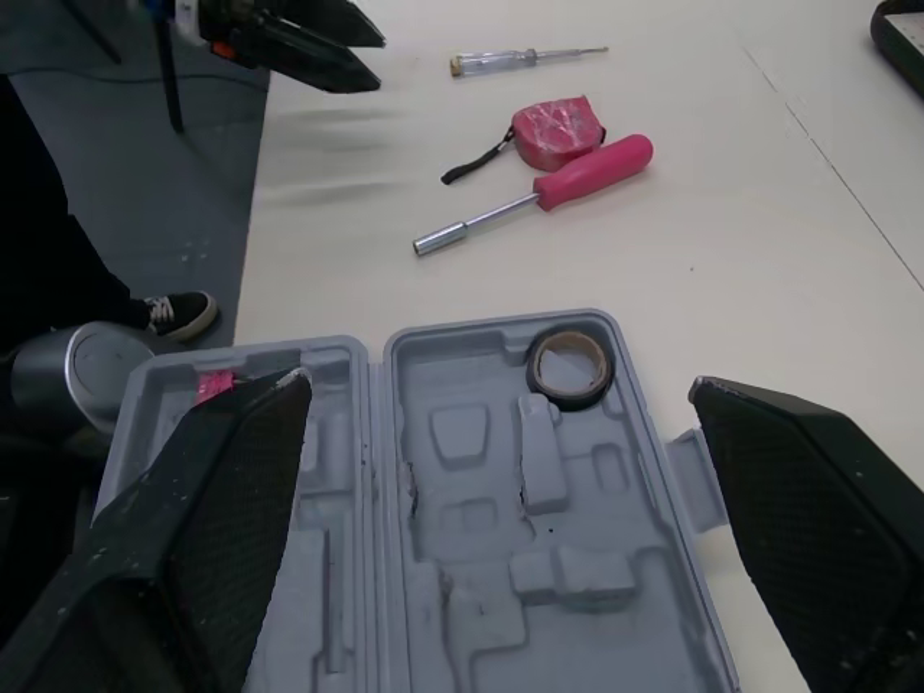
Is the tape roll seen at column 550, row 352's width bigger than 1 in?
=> Yes
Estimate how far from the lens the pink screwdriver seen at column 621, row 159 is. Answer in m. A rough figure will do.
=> Looking through the camera, the pink screwdriver seen at column 621, row 159 is about 0.35 m away.
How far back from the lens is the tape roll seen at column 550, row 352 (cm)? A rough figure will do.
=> Looking through the camera, the tape roll seen at column 550, row 352 is about 29 cm away.
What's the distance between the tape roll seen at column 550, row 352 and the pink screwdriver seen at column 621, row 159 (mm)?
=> The Euclidean distance from the tape roll seen at column 550, row 352 to the pink screwdriver seen at column 621, row 159 measures 149 mm.
